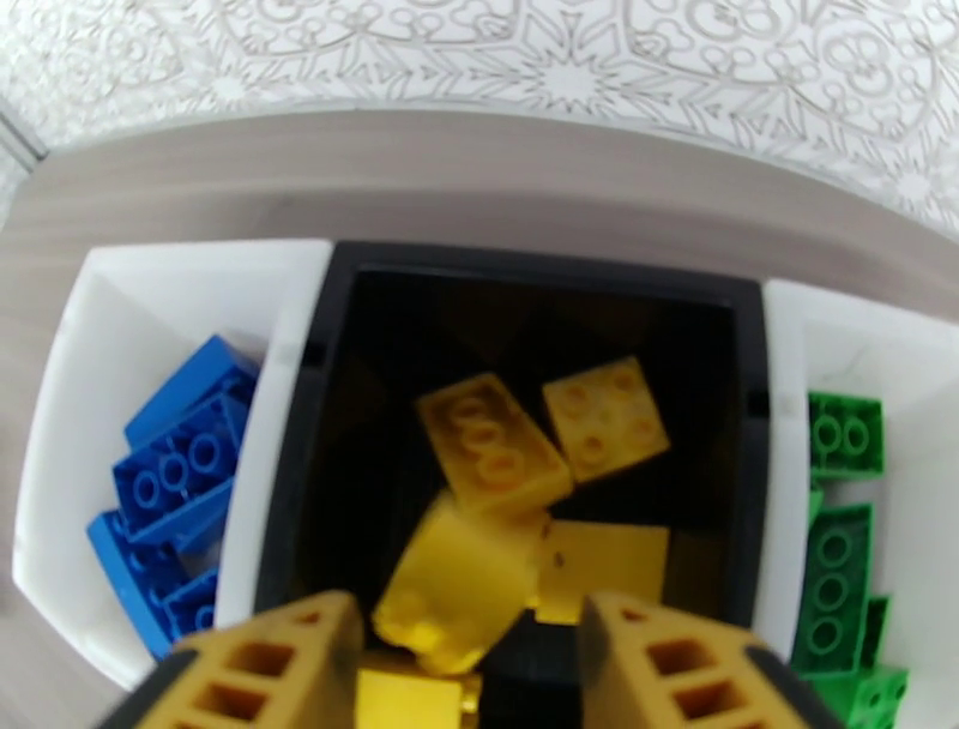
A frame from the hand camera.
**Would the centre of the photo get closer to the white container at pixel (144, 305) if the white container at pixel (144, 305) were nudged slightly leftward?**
No.

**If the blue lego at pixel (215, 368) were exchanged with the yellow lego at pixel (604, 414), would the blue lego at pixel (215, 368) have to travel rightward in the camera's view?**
Yes.

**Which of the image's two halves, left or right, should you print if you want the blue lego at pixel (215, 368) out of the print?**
Right.

